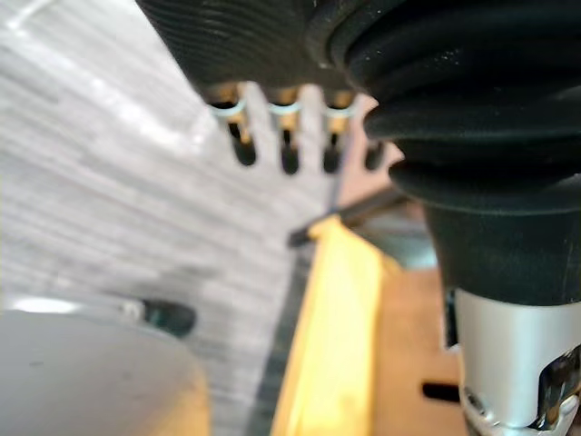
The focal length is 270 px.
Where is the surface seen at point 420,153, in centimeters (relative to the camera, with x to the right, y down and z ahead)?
(2.7, -1.6, 6.2)

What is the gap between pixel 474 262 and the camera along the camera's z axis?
0.061 meters

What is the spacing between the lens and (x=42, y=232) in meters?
0.459

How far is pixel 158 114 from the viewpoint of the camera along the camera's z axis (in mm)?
631

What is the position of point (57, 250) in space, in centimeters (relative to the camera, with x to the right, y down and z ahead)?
(-40.9, 3.9, 46.4)

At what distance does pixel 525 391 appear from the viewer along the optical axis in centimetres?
6.0

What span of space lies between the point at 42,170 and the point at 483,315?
2.166ft

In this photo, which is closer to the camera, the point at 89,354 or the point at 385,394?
the point at 89,354

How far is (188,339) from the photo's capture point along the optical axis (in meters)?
0.536

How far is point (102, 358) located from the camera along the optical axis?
0.339 feet

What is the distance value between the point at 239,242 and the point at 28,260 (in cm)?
36.5

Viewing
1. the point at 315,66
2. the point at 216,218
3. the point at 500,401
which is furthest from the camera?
the point at 216,218

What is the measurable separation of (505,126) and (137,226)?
607 mm

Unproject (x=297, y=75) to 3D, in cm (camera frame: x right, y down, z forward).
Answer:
(-0.1, -5.1, 9.2)

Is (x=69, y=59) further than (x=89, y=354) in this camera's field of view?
Yes

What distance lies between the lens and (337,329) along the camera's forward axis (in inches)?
20.08

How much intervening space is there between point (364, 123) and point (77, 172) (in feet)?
2.028

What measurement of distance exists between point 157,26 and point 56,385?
0.119 metres

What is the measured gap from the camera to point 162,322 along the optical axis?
51.8 cm

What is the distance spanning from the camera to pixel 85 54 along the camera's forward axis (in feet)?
1.882

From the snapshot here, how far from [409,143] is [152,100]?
728 mm

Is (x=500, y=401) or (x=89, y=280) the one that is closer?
(x=500, y=401)

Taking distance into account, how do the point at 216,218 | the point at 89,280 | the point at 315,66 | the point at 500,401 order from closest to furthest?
the point at 500,401 → the point at 315,66 → the point at 89,280 → the point at 216,218
